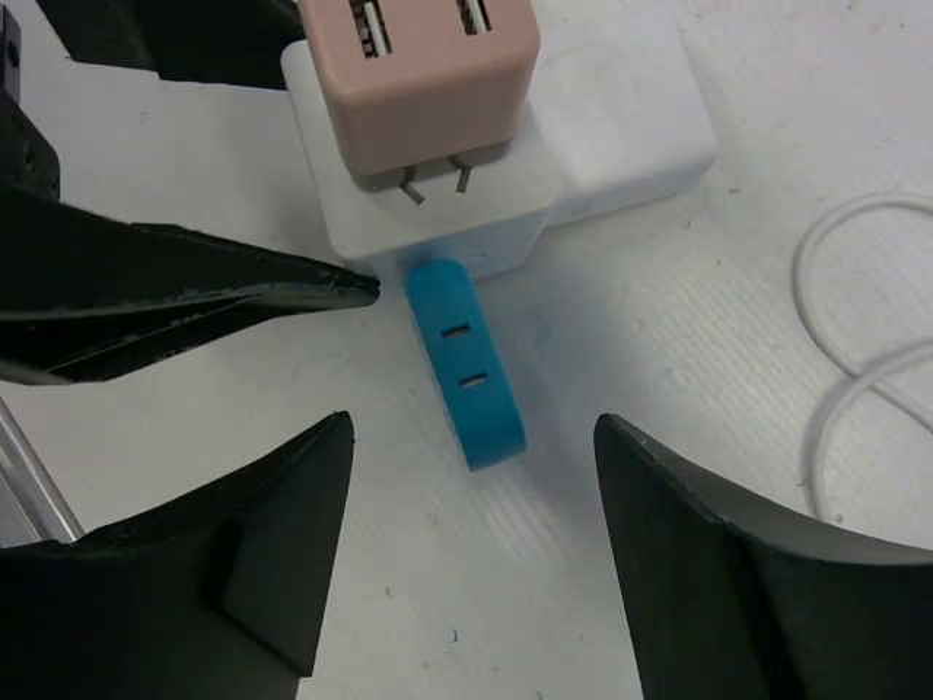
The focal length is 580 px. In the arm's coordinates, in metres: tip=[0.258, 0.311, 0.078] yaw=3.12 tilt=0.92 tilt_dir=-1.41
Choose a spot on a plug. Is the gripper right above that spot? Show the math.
Plug: pixel (426, 79)
Where the gripper would land: (472, 428)
Error right in the image ≈ 0.006 m (measured in the arm's xy plane; from this camera angle, the point appears left of the landing spot)
Error up in the image ≈ 0.064 m
Image right, in the arm's axes = (cos(yaw), sin(yaw)) = (cos(3.12), sin(3.12)) = (-1.000, 0.022)
Image up, in the arm's axes = (-sin(yaw), cos(yaw)) = (-0.022, -1.000)
Move = error right × image right + error up × image up = 0.006 × (-1.000, 0.022) + 0.064 × (-0.022, -1.000) = (-0.007, -0.064) m
New position = tip + move = (0.258, 0.311) + (-0.007, -0.064) = (0.251, 0.247) m
Distance to move = √((-0.007)² + (-0.064)²) = 0.064 m
Lined up (within 0.02 m)? 0.064 ≥ 0.02, so no
